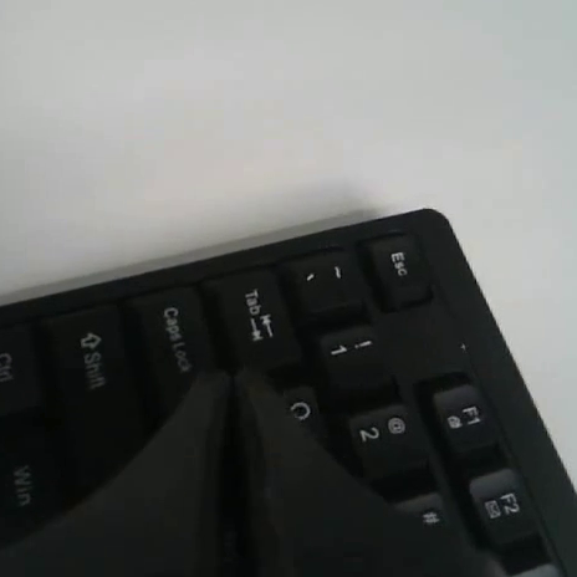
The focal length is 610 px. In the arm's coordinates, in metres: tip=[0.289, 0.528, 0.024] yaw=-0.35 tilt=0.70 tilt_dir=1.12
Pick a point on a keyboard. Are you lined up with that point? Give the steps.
Keyboard: pixel (88, 361)
Going straight down, the gripper lands at: (216, 453)
Error right in the image ≈ -0.030 m
Error up in the image ≈ 0.019 m
Image right, in the arm's axes = (cos(yaw), sin(yaw)) = (cos(-0.35), sin(-0.35)) = (0.939, -0.343)
Image up, in the arm's axes = (-sin(yaw), cos(yaw)) = (0.343, 0.939)
Move = error right × image right + error up × image up = -0.030 × (0.939, -0.343) + 0.019 × (0.343, 0.939) = (-0.022, 0.028) m
Target = tip + move = (0.289, 0.528) + (-0.022, 0.028) = (0.267, 0.556) m
Distance to move = √((-0.022)² + 0.028²) = 0.036 m
Lined up (within 0.02 m)? 0.036 ≥ 0.02, so no
